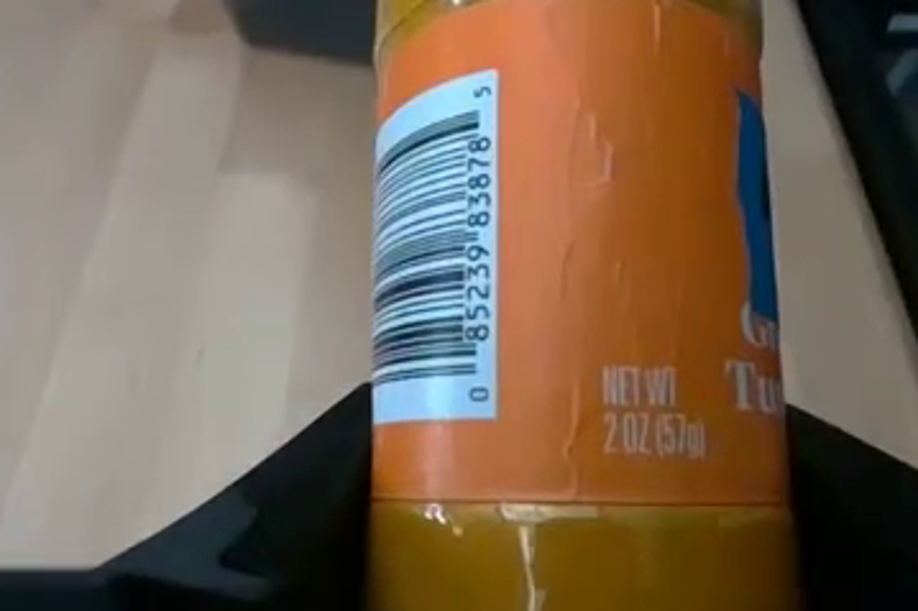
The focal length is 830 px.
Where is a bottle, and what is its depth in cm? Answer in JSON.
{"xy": [568, 249], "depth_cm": 7.3}
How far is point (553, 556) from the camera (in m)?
0.067
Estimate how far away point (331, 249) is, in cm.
35.3
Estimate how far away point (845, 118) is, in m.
0.391
